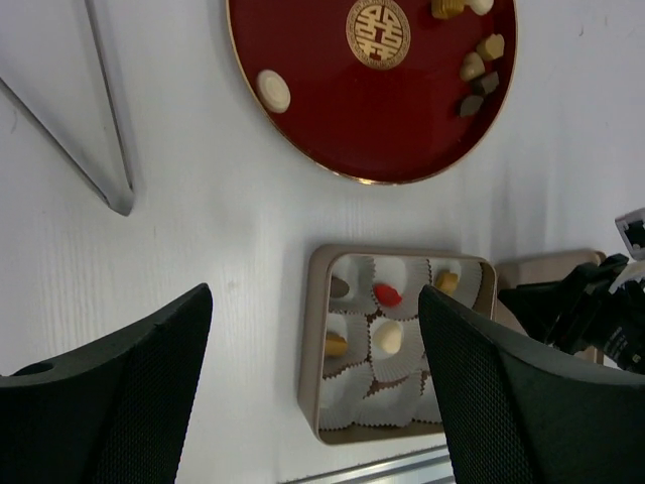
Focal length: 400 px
Q: Printed on a clear overhead transparency and flipped over, which side of the cream round chocolate at pixel x=388, y=337 would the small brown chocolate at pixel x=485, y=85 show up on, left or right?
A: Left
Q: If the items were listed from top to bottom as they appear in the image, would the cream round chocolate at pixel x=388, y=337 come before the small brown chocolate at pixel x=485, y=85?
A: No
Q: Splitting the image down the middle and listing items per half, on which half's list, left or right, does the small brown chocolate at pixel x=485, y=85 appear?
A: Right
Q: A horizontal line sweeps down the photo from the top edge. Which of the cream round chocolate at pixel x=388, y=337 or the small brown chocolate at pixel x=485, y=85 does it touch first?
A: The small brown chocolate
